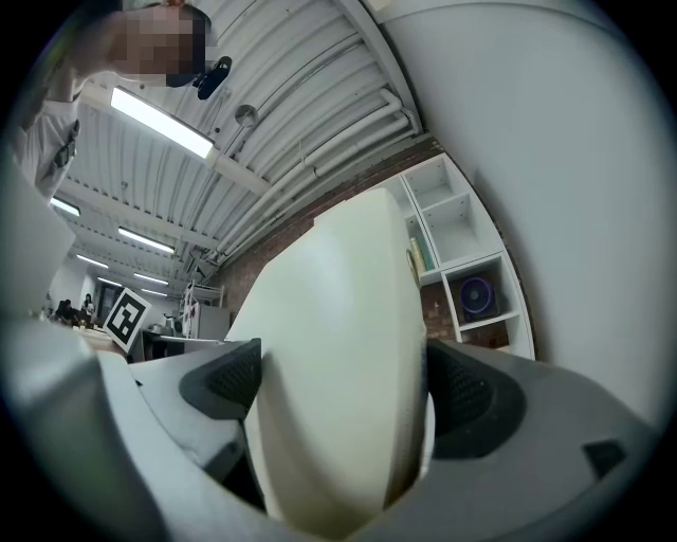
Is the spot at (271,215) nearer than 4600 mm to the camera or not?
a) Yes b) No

a) Yes

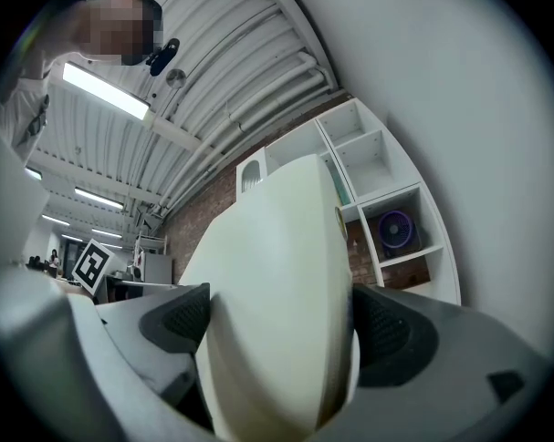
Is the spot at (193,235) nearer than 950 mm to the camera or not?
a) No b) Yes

a) No

